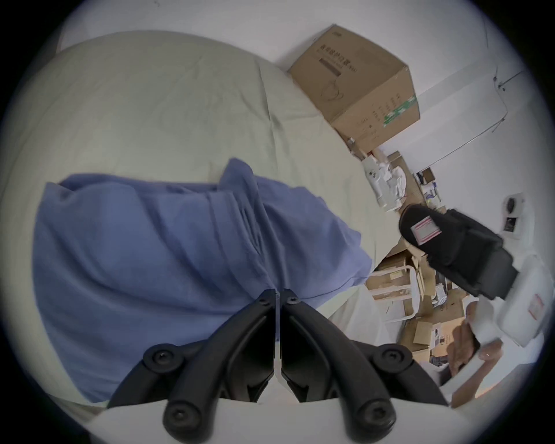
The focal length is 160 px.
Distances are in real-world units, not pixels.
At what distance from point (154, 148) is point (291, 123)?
34.1cm

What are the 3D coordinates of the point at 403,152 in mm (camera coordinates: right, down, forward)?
(1864, -1037, 1824)

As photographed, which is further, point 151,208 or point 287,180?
point 287,180

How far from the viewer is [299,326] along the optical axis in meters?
0.07

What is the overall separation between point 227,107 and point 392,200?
2.451ft

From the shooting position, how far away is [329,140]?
1.701 ft

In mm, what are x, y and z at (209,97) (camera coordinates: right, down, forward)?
(-130, -239, 238)

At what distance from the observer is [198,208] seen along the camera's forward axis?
0.13 m

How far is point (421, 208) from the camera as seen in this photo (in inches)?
3.97

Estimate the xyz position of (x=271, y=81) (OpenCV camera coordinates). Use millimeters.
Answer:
(-23, -525, 466)

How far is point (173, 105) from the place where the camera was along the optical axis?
183 millimetres

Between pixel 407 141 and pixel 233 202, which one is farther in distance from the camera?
pixel 407 141

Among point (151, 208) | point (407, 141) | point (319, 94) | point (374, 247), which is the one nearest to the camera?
point (151, 208)

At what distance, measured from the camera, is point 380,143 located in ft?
2.90

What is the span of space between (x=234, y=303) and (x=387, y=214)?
763mm

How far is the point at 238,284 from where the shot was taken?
0.424 feet

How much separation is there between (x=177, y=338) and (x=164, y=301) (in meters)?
0.04

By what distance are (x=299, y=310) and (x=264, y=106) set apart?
0.42m

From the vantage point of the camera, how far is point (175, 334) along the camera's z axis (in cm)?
10.3

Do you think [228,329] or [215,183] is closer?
[228,329]

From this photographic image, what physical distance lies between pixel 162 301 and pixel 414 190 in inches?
73.08

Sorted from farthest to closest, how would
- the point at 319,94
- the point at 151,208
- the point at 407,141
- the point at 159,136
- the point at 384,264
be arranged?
the point at 407,141
the point at 384,264
the point at 319,94
the point at 159,136
the point at 151,208

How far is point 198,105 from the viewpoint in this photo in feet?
0.70
